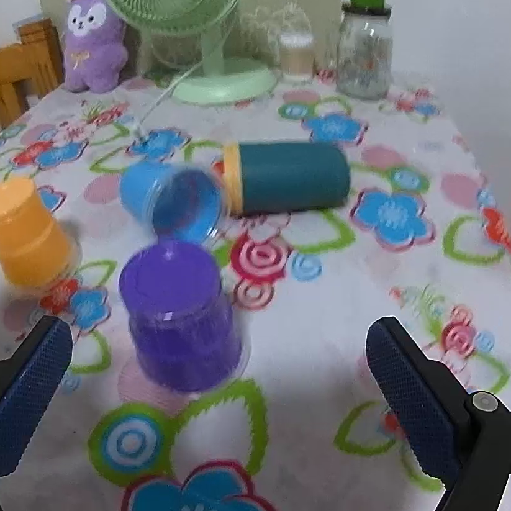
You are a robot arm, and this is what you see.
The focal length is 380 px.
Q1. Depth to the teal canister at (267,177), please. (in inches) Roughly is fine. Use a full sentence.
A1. In camera coordinates, the teal canister at (267,177) has a depth of 12 inches.

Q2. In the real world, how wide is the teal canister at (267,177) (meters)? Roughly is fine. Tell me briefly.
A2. The teal canister at (267,177) measures 0.06 meters across.

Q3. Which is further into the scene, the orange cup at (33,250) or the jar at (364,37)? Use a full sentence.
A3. Given the orange cup at (33,250) and the jar at (364,37), the farther one from the lens is the jar.

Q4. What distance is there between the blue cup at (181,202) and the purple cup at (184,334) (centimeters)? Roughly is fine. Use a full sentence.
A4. As the crow flies, the blue cup at (181,202) to the purple cup at (184,334) is 16 centimeters.

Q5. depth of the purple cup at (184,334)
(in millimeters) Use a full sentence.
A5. The z-distance from the camera to the purple cup at (184,334) is 182 millimeters.

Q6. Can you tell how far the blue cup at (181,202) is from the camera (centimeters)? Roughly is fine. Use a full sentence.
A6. Along the camera's viewing axis, the blue cup at (181,202) is 32 centimeters out.

